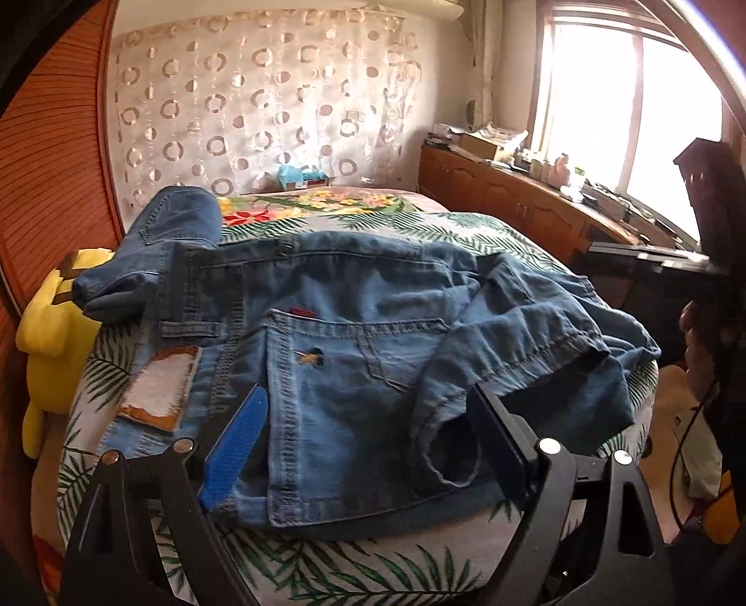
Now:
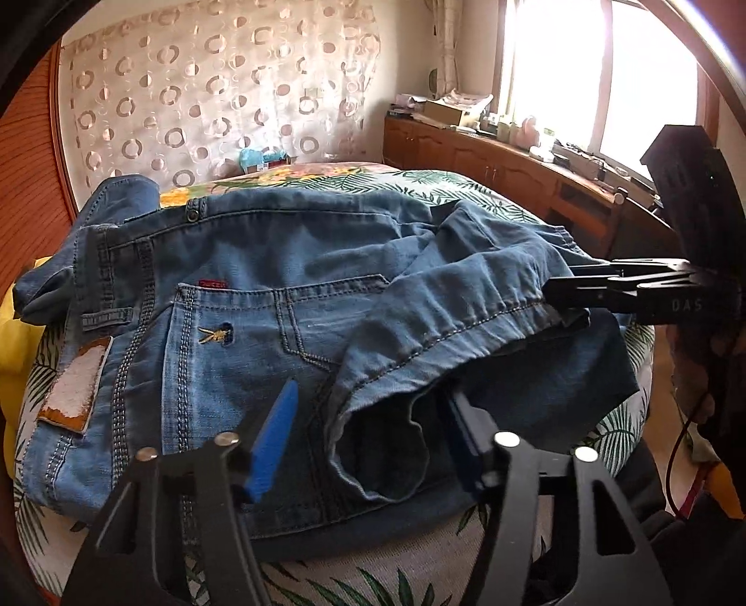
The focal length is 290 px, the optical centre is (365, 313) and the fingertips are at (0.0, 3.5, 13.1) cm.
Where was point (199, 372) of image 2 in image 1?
[298, 387]
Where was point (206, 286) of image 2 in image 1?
[296, 314]
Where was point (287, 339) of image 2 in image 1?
[372, 366]
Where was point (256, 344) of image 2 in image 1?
[345, 368]
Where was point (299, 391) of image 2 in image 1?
[384, 408]
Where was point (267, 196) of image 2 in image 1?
[350, 241]
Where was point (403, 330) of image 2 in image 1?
[469, 368]
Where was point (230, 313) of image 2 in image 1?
[317, 339]
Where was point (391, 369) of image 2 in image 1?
[463, 395]
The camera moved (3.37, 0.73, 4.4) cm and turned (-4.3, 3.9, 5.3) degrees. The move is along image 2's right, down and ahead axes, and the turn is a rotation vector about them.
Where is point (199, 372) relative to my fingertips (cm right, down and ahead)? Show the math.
In image 1: (298, 387)
Lens distortion: too large to triangulate
Depth: about 12.4 cm
Right of the camera: about -8.2 cm
Down from the camera: about 2.9 cm
From the fingertips = (right, down, depth) - fingertips = (-8.2, 2.9, 12.4) - (0.0, 3.5, 13.1) = (-8.2, -0.6, -0.7) cm
Would closing now pinch that exact spot? no
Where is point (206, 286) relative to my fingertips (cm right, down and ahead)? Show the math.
In image 1: (296, 314)
Lens distortion: too large to triangulate
Depth: about 16.4 cm
Right of the camera: about -10.1 cm
Down from the camera: about -1.7 cm
From the fingertips = (right, down, depth) - fingertips = (-10.1, -1.7, 16.4) - (0.0, 3.5, 13.1) = (-10.1, -5.2, 3.3) cm
Would closing now pinch that exact spot? no
